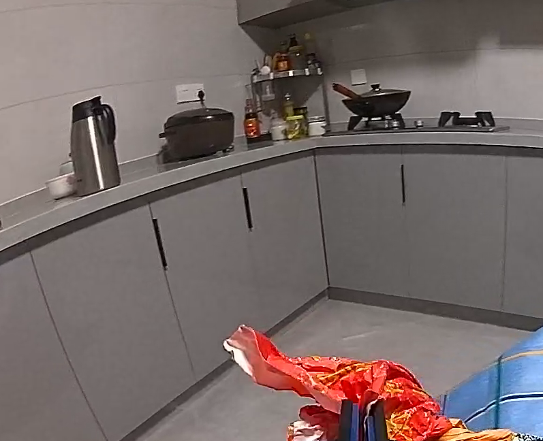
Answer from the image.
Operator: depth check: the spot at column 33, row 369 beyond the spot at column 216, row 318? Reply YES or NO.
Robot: NO.
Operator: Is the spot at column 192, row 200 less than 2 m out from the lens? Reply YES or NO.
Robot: YES.
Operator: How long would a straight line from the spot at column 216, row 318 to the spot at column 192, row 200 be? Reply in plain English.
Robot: roughly 0.42 m
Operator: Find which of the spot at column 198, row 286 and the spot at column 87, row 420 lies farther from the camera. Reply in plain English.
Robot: The spot at column 198, row 286 is more distant.
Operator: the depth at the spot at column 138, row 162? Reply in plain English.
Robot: Approximately 1.82 m.
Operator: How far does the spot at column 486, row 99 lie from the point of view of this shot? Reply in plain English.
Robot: The camera is 1.80 m from the spot at column 486, row 99.
